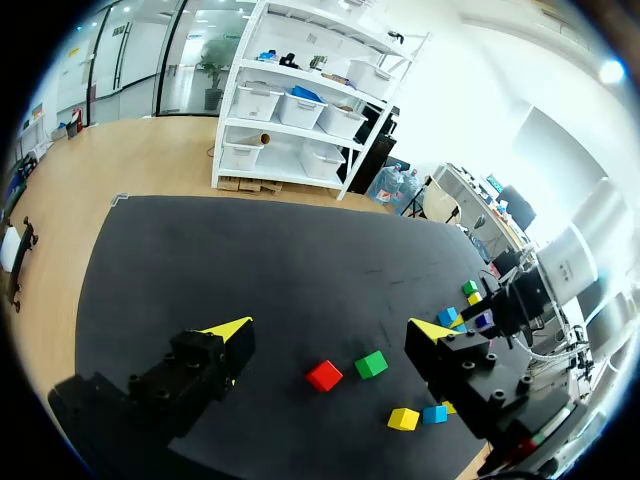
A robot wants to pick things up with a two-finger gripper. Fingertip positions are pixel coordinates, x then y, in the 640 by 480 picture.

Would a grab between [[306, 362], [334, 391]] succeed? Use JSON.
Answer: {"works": true}

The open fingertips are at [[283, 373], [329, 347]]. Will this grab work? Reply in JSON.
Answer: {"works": false, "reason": "slips"}

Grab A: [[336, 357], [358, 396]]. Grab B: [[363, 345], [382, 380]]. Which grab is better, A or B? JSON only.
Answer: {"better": "B", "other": "misses"}

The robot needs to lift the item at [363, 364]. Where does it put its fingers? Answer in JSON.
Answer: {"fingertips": [[348, 350], [385, 379]]}

